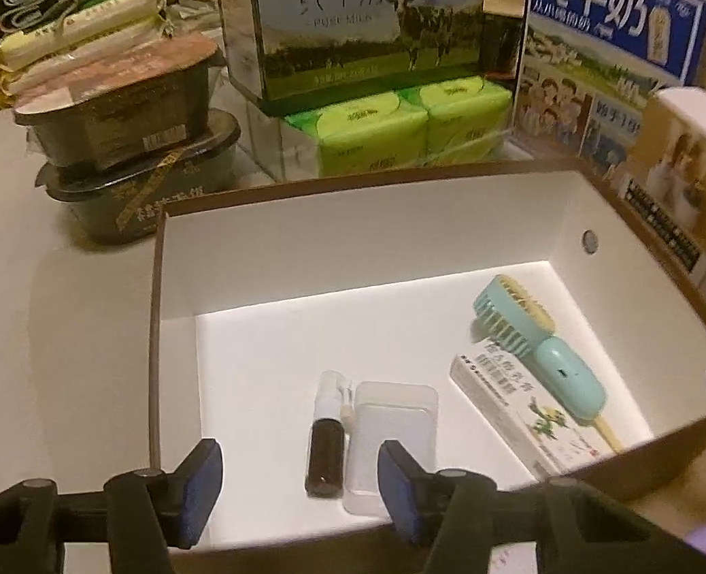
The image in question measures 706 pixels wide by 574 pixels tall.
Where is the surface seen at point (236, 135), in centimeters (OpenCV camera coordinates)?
(-11.7, -15.8, 49.8)

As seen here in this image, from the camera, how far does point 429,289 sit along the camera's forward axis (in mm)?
444

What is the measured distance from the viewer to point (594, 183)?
0.383 meters

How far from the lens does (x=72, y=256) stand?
475 mm

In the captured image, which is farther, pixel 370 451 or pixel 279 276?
pixel 279 276

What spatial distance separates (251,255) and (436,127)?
25.1cm

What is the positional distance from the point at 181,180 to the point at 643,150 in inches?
17.57

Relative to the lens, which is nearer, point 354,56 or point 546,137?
point 354,56

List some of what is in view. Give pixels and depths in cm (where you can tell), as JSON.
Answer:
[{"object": "flat clear plastic case", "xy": [395, 415]}, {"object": "long white carton", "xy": [525, 420], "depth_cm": 32.3}, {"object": "open cardboard box", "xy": [171, 331]}, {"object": "round mint-green hand fan", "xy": [539, 338], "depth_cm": 36.1}, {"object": "little dark bottle", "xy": [329, 444], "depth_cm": 31.2}]

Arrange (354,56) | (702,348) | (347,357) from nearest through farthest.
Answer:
(702,348)
(347,357)
(354,56)

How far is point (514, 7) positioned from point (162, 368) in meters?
0.599

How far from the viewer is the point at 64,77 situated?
431 mm

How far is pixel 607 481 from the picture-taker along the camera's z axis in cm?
22.8

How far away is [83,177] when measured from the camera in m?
0.437

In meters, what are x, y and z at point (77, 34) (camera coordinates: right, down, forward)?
(-0.507, -0.498, 0.779)

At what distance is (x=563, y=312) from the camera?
1.411ft

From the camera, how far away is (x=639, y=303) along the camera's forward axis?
35.0 centimetres

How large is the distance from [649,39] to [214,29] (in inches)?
36.46
